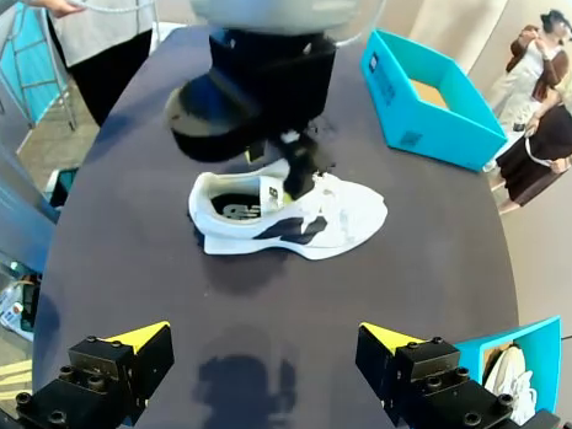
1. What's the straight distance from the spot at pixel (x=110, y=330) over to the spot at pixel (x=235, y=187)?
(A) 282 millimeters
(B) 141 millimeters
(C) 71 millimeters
A
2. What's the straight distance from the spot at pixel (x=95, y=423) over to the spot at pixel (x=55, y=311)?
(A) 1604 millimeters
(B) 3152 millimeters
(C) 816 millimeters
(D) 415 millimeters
D
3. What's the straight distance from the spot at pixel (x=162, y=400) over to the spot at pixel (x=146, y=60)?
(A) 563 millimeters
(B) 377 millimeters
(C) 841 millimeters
C
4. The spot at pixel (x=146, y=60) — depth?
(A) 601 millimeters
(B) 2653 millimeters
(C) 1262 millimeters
A
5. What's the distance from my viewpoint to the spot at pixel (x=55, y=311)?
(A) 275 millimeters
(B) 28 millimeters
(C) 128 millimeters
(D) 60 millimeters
A
